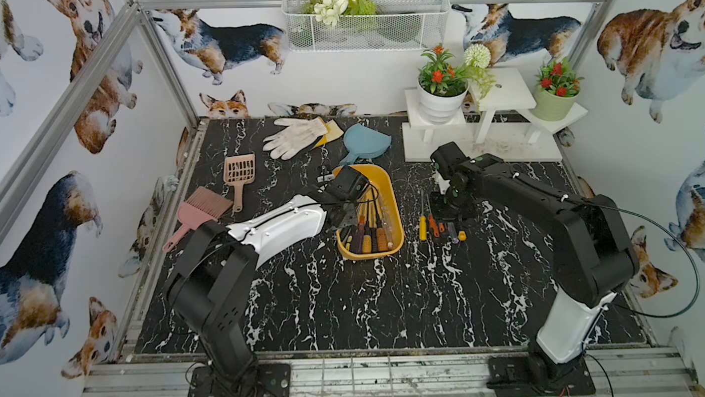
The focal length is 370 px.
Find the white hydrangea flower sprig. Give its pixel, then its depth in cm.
(478, 57), 89.9 cm
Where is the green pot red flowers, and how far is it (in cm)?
(557, 88), 93.5 cm
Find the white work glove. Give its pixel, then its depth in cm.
(285, 143), 113.9 cm
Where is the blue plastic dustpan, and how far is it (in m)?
(362, 143), 1.177 m
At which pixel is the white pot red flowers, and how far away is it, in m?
(442, 87), 0.890 m
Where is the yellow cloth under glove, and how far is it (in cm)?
(334, 132), 118.9 cm
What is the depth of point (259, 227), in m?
0.533
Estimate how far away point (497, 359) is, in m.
0.777
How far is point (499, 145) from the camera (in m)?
1.144
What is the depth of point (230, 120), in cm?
124.6
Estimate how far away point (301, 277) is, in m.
0.898
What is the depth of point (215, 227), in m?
0.501
